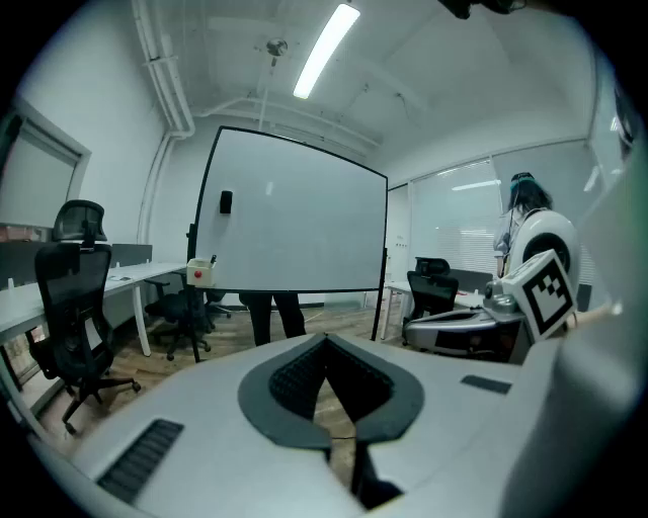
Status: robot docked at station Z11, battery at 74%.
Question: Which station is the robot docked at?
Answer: Station Z11

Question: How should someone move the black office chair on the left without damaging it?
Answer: Hold it by the backrest and roll it gently on its casters, keeping it clear of the desk.

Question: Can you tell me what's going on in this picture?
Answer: It's a wide-angle view of a white-walled office with a whiteboard, desks and black chairs, with one person standing behind the board and another person near white robotic equipment on the right.

Question: Range to pixel (427, 135), in metres? Round it. Use a full sentence.
Answer: The z-distance from the camera to pixel (427, 135) is 1.9 m.

Question: How far back from the lens is the board at (295, 218), in metres? Round it. Use a full sentence.
Answer: Relative to the camera, the board at (295, 218) sits at a depth of 0.8 m.

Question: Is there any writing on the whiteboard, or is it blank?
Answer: Blank, with no writing

Question: Let me know whether pixel (389, 199) is farther from the camera than 7 m. (yes/no)
Answer: No

Question: Is pixel (201, 305) nearer than 3 m to the camera or not? (yes/no)
Answer: Yes

